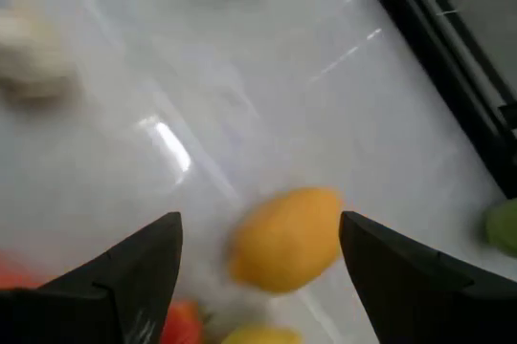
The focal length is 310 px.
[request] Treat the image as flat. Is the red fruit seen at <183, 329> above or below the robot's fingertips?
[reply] below
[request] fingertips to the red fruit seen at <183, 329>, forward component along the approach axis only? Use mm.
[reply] about 32 millimeters
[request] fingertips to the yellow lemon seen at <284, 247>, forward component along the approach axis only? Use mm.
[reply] about 43 millimeters
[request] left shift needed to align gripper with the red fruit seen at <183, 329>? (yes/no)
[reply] yes
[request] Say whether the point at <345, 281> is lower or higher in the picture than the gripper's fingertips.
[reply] lower
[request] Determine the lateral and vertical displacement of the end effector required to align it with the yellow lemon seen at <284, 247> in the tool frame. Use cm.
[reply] 2 centimeters to the right / 4 centimeters down
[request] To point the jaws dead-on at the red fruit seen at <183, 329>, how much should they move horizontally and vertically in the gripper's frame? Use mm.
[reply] 36 millimeters to the left / 84 millimeters down
